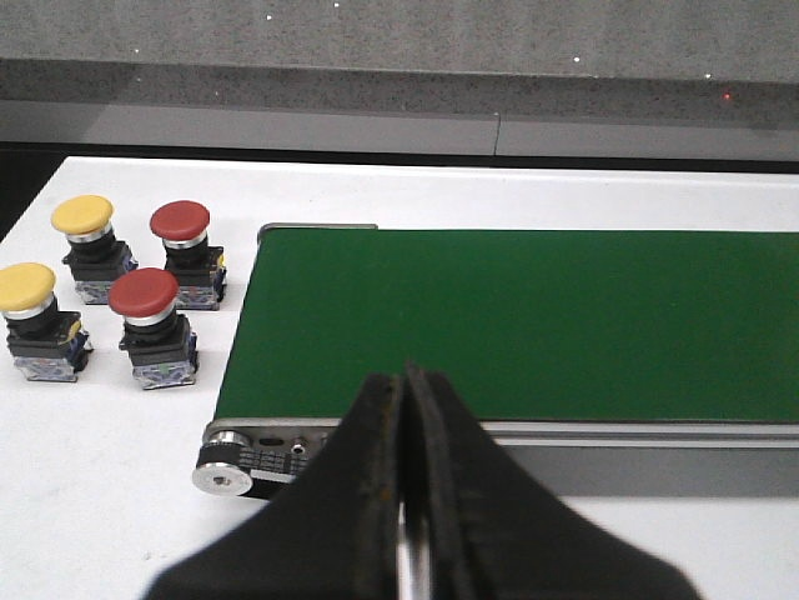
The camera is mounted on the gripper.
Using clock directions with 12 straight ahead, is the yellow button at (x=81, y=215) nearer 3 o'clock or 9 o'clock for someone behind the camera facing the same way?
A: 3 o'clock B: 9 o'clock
B
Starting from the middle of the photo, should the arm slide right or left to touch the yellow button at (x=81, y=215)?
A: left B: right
A
